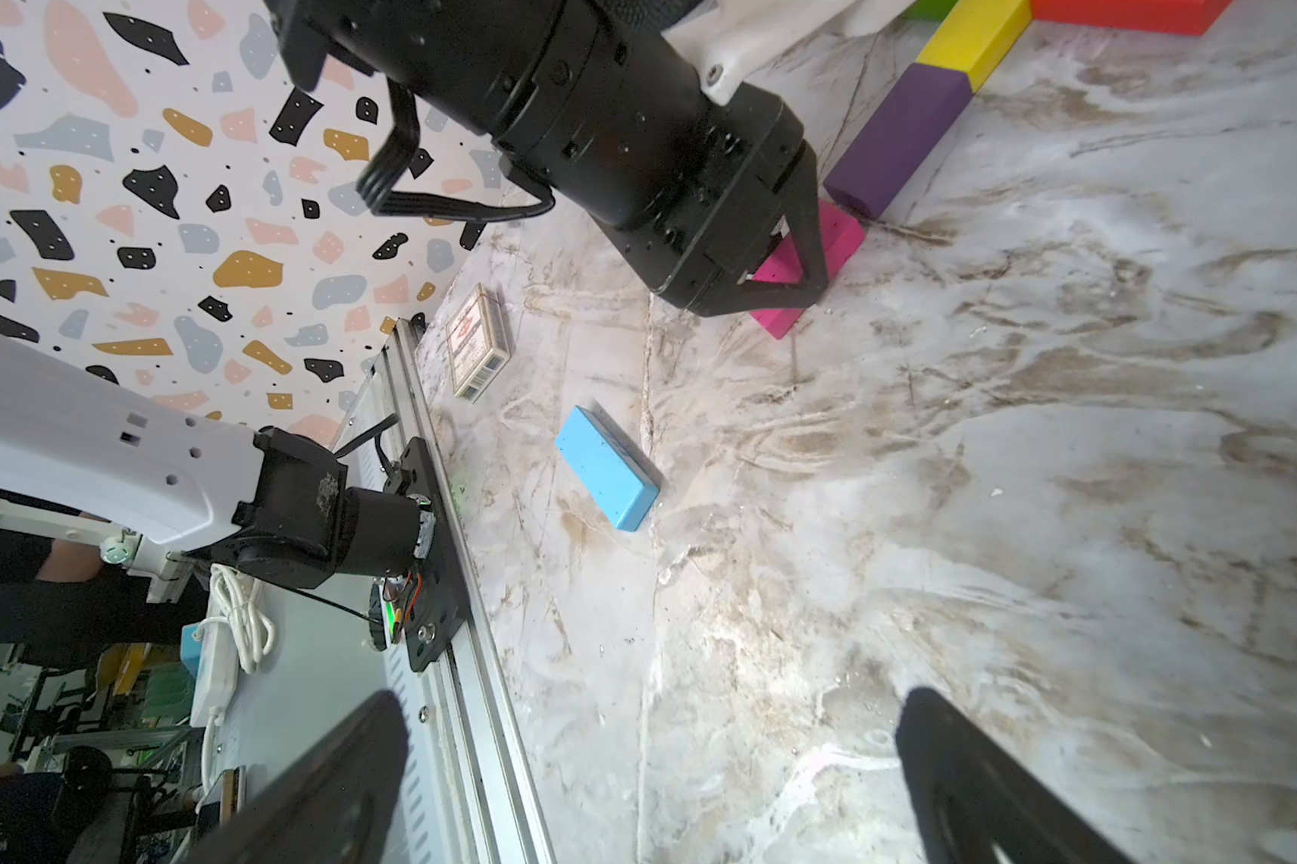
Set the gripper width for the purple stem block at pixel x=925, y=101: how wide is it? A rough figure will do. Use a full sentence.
Width-wise, the purple stem block at pixel x=925, y=101 comes in at 32 mm.
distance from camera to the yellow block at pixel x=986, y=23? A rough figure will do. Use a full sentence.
The yellow block at pixel x=986, y=23 sits 215 mm from the camera.
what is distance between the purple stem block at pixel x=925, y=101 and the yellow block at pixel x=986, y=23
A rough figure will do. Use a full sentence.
The Euclidean distance from the purple stem block at pixel x=925, y=101 to the yellow block at pixel x=986, y=23 measures 35 mm.
